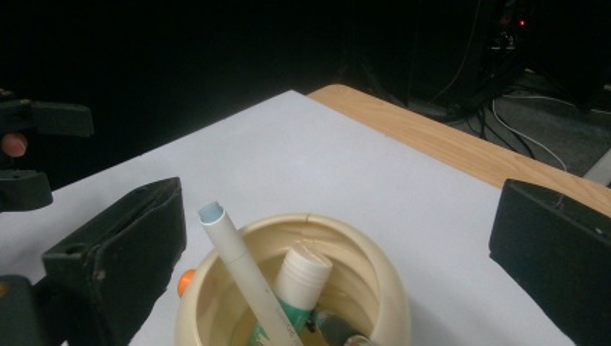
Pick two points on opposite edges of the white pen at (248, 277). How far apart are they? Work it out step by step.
Actual size ≈ 1.2 cm
Opposite edges: (237, 284), (260, 271)
Size in pixels = √((260 - 237)² + (284 - 271)²) = 26 px
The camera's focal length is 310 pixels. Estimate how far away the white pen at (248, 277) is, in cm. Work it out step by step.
Depth = focal length · actual size / size in pixels = 310 · 1.2 / 26 = 14.3 cm
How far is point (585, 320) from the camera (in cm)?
6.3
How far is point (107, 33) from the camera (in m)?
0.619
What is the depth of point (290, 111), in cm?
46.2
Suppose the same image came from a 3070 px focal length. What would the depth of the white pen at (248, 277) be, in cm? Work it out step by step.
Depth = focal length · actual size / size in pixels = 3070 · 1.2 / 26 = 141.7 cm
